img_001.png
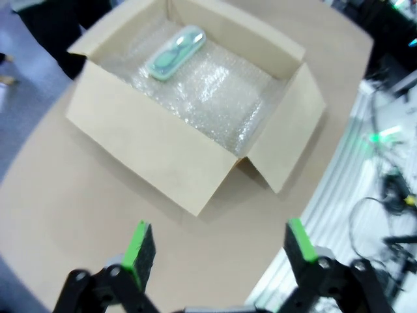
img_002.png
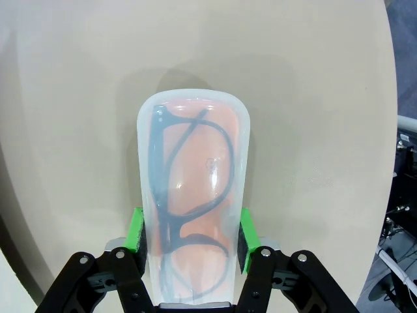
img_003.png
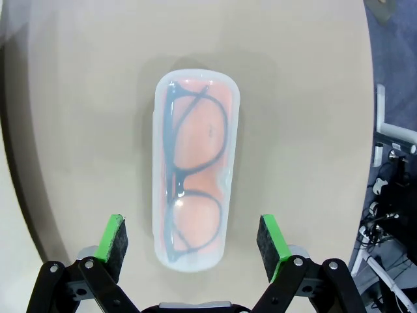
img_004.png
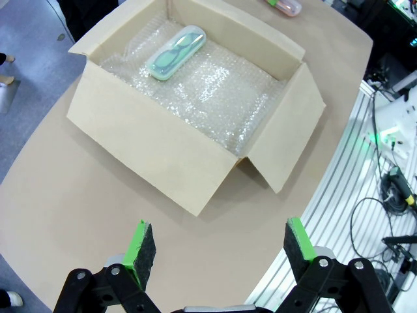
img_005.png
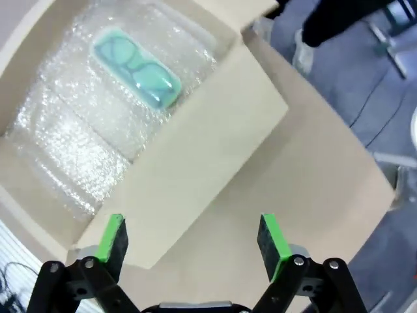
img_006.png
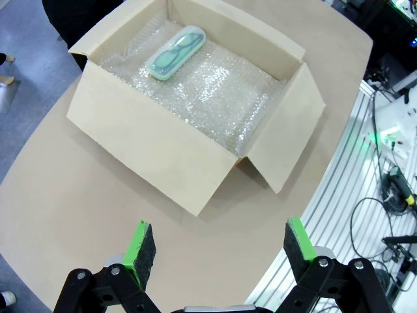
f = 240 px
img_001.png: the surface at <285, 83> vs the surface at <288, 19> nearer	surface at <285, 83>
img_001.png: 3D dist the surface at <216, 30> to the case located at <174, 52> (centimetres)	12
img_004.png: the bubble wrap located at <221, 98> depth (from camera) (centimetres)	50
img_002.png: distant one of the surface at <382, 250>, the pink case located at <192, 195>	surface at <382, 250>
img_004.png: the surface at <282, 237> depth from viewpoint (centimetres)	45
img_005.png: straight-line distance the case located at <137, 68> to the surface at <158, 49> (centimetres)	5
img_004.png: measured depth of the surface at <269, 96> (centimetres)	50
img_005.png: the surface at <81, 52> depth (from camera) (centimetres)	32
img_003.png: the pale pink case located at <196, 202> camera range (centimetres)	21
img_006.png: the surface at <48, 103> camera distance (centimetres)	135
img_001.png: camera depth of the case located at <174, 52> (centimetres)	48
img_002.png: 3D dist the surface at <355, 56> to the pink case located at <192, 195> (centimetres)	15
